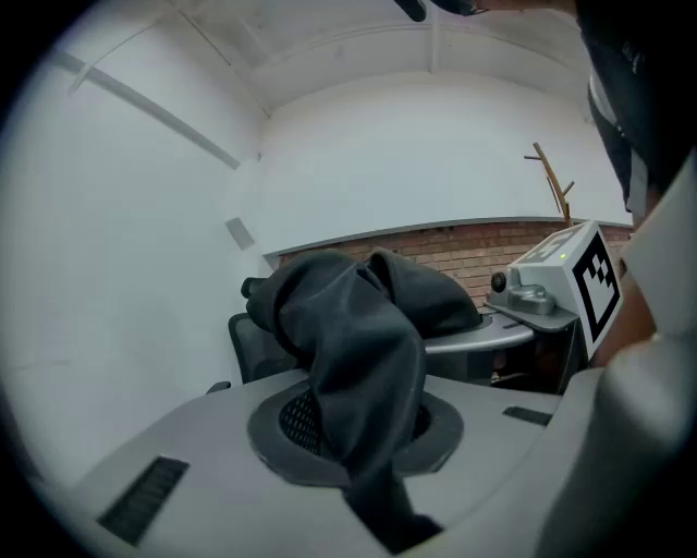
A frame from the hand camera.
the bag located at [361, 370] / the surface at [445, 232] distance	108.3 cm.
the bag located at [361, 370] distance to camera	7.3 cm.
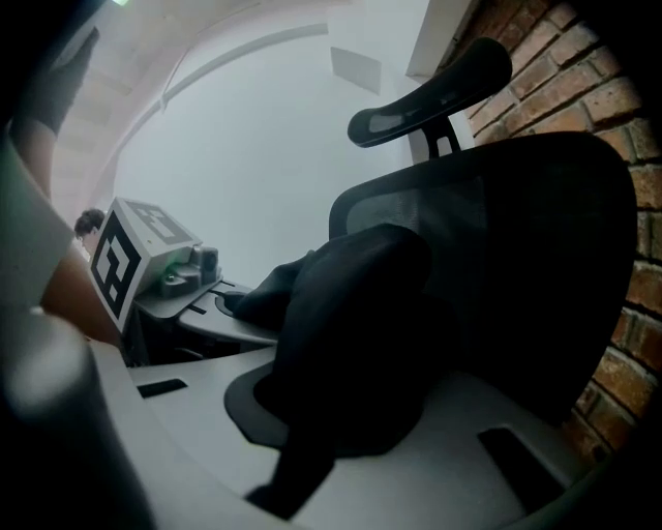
the surface at [331, 122] / the surface at [238, 216] distance	49.4 cm.
the surface at [331, 122] distance to camera	46.0 cm.
